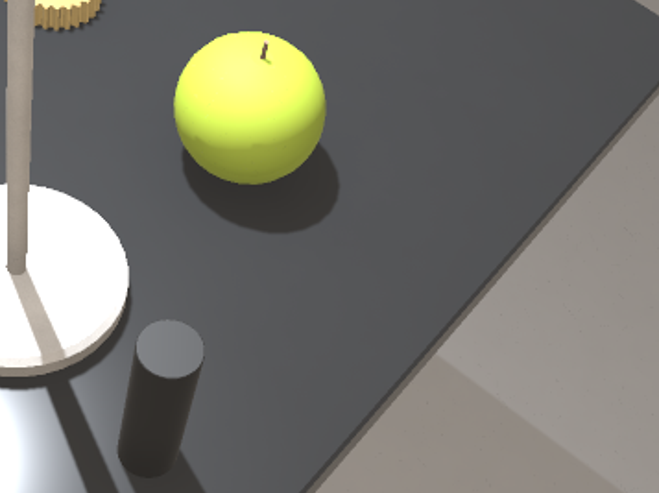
- the cylinder at (159, 396) depth (from camera): 43.5cm
- nearer item, the surface at (17, 268) vs the surface at (21, 130): The surface at (21, 130)
- farther from lens, the surface at (0, 301) or the surface at (323, 60): The surface at (323, 60)
- the surface at (85, 327) camera distance: 51.0cm
- the surface at (83, 248) depth estimate: 53.5cm
- line length the cylinder at (159, 396) to the surface at (323, 60): 28.5cm
- viewer distance to the surface at (288, 93): 55.3cm
